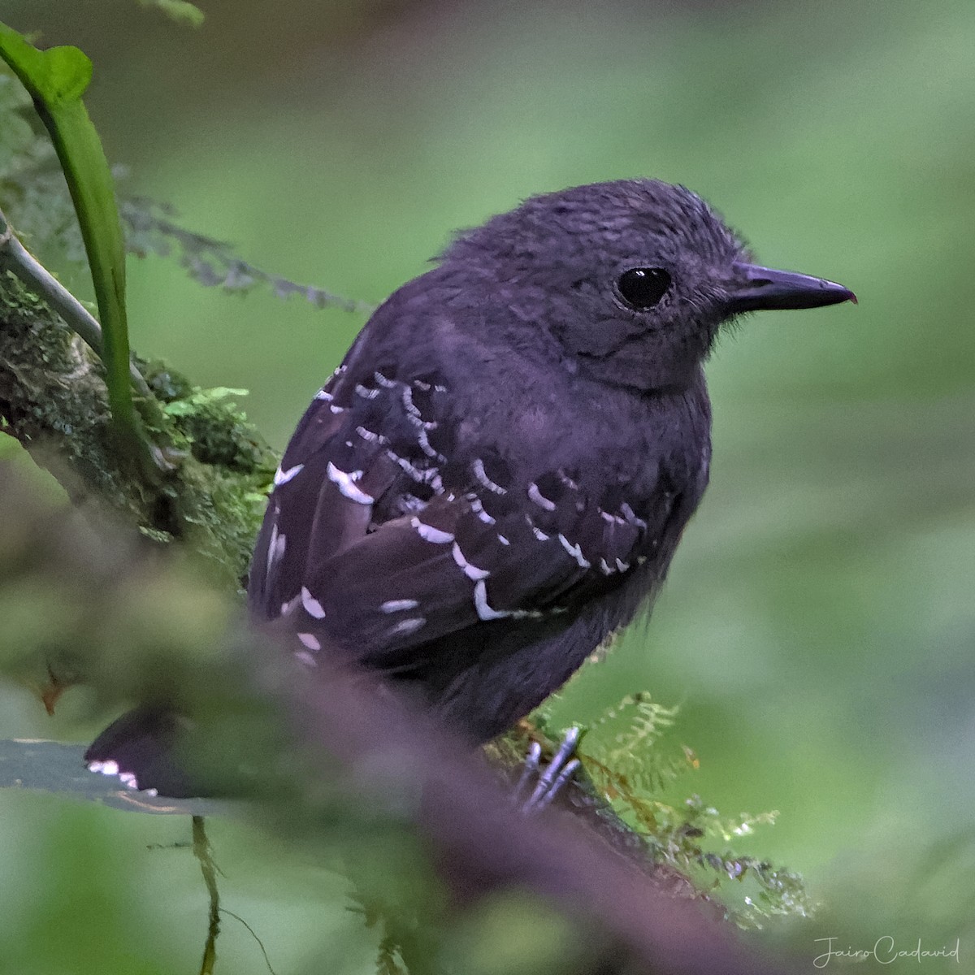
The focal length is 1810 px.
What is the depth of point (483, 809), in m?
0.136
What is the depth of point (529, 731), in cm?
26.4
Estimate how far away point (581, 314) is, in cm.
26.1
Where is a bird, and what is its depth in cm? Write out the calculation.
Location: (512, 448)
Edge pixels: (102, 769), (705, 201)
Size in pixels = √((705 − 102)² + (769 − 201)²) = 828 px
Real size ≈ 11.5 cm
Distance from the camera = focal length × real size ÷ size in pixels = 1810 × 11.5 ÷ 828 = 25.1 cm
